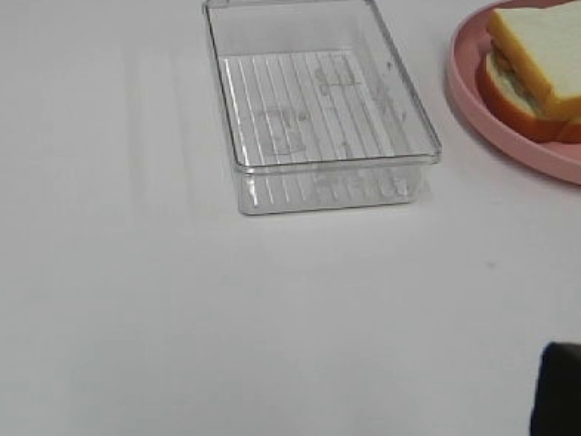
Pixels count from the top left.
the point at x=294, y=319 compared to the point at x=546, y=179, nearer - the point at x=294, y=319
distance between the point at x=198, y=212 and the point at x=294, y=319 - 102 mm
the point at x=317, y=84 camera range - 575 mm
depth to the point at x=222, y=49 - 589 mm
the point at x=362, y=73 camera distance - 588 mm
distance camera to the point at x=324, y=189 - 477 mm
